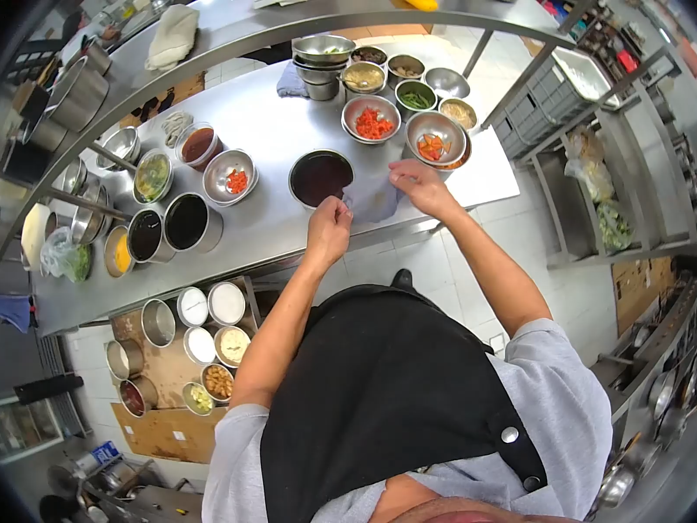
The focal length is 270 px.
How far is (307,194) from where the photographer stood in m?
0.77

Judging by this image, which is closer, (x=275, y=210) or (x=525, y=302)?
(x=525, y=302)

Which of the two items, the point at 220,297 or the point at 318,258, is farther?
the point at 220,297

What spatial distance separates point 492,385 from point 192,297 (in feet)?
2.60

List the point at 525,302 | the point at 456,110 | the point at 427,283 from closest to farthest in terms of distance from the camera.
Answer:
the point at 525,302 → the point at 456,110 → the point at 427,283

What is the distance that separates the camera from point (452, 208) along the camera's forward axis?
1.384 feet

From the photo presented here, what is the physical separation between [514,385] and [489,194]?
25.99 inches

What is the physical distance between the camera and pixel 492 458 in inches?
5.83

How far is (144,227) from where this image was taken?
0.62 m

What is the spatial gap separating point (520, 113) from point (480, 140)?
1.01m

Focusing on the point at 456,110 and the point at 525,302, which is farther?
the point at 456,110

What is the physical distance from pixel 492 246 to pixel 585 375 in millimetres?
268

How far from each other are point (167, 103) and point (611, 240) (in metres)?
3.53

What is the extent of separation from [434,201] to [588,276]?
2.05 m

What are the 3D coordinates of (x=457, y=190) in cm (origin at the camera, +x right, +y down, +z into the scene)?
(31.7, -20.9, 72.0)

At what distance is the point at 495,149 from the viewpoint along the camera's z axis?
735 millimetres

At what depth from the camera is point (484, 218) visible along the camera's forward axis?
164.4 cm

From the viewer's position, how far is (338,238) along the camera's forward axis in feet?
1.48

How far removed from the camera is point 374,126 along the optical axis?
693mm

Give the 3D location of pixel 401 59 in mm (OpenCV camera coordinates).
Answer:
(165, -650, 673)

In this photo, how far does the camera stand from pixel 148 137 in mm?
719

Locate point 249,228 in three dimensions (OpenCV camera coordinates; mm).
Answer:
(-287, -94, 739)

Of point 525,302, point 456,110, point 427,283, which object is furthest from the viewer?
point 427,283
